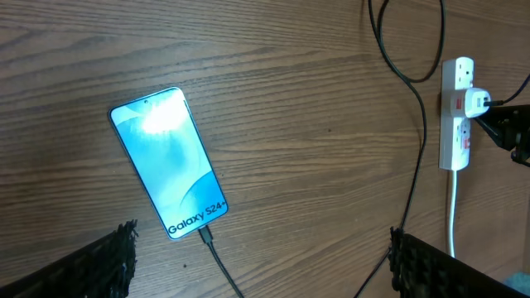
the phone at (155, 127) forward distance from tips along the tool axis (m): 0.191
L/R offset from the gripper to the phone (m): left: 0.115
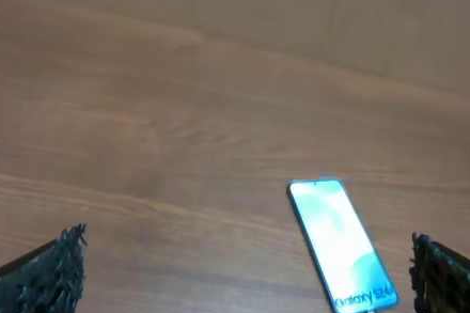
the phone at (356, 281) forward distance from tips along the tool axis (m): 0.183
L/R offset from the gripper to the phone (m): right: 0.108
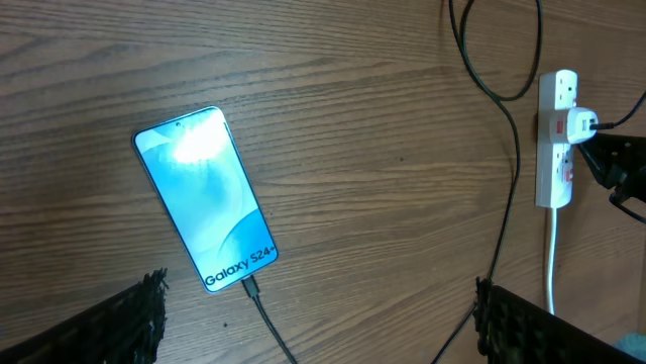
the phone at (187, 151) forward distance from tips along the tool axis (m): 0.191
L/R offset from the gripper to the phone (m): left: 0.116
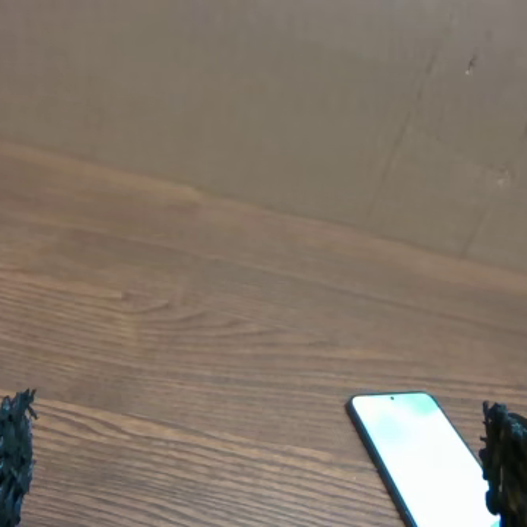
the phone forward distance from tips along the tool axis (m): 0.160
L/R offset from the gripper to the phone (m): right: 0.106
